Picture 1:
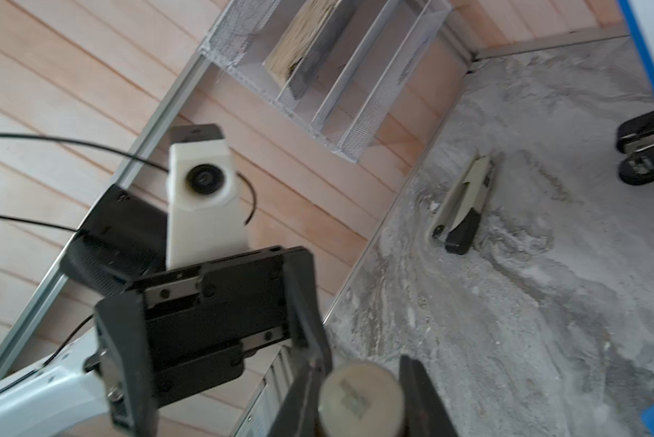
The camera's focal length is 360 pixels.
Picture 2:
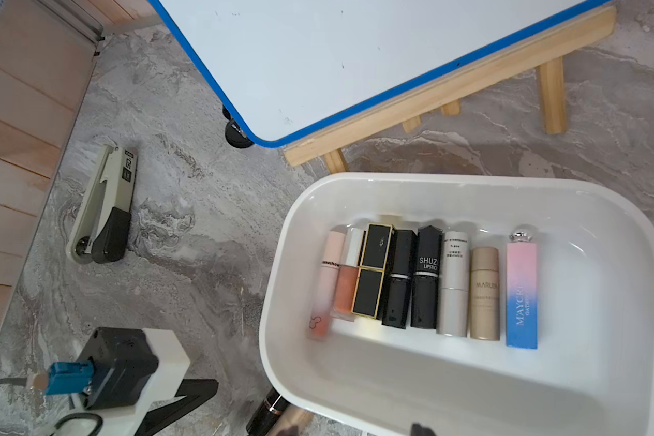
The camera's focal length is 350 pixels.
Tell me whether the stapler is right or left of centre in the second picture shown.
left
